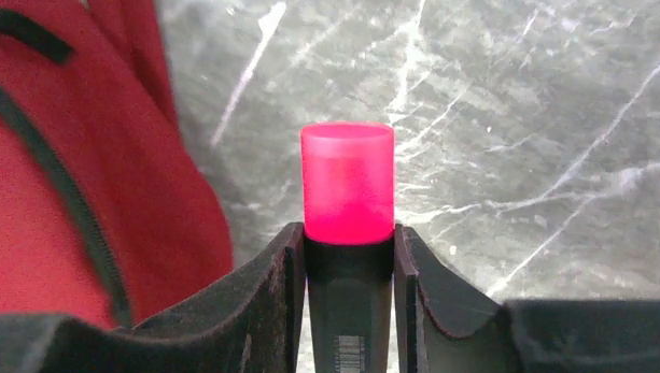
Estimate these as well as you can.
camera to the surface at (451, 205) distance pls
Give it in cm. Round it. Reply in plain English.
Looks like 28cm.

camera to the surface at (148, 128) distance pls
Give it in cm. Round it. Reply in plain English.
It's 25cm away.

Where along the depth axis is the surface at (313, 60), counting from the camera (cm)? Round it. Reply in plain English.
It's roughly 29cm from the lens.

distance from camera to the surface at (244, 333) (cm)? Round it. Reply in plain English.
Estimated at 8cm.

How far from the camera would you say the surface at (45, 116) is (cm)? Round it. Reply in plain English.
That's 19cm.

Find which of the surface at (359, 262) and the surface at (614, 275) lies farther from the camera. Reply in plain English.
The surface at (614, 275) is the farther one.

